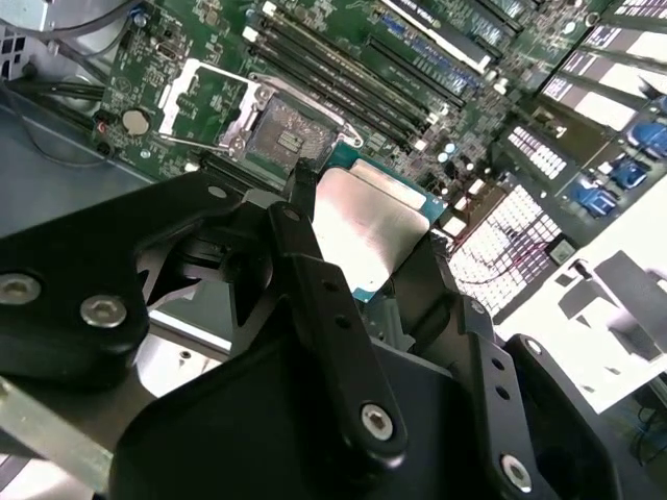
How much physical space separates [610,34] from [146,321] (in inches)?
13.54

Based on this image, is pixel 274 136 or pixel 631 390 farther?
pixel 631 390

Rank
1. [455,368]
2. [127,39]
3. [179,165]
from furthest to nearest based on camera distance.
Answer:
[179,165] > [127,39] > [455,368]

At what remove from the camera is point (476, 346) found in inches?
3.74

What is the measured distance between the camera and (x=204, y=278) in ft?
0.34

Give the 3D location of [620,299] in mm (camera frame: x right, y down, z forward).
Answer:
(249, 44, 353)

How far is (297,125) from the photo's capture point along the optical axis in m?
0.33

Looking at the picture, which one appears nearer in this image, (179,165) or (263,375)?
(263,375)

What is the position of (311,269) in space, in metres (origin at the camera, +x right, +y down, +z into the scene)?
(-0.004, 0.004, 0.088)

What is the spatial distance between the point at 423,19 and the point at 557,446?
8.76 inches

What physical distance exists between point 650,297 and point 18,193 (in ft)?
1.54

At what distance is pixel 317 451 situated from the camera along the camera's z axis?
0.06 metres

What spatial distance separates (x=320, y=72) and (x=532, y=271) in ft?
0.67

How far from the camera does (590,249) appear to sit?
0.22 m

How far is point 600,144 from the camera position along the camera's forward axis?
232 millimetres

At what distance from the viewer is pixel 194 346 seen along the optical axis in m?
0.26

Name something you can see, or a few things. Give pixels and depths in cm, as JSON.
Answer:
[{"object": "cpu", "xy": [356, 232], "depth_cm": 15.0}, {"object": "bracket swung open", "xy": [181, 83], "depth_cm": 27.5}]

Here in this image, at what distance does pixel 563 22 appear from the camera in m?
0.29
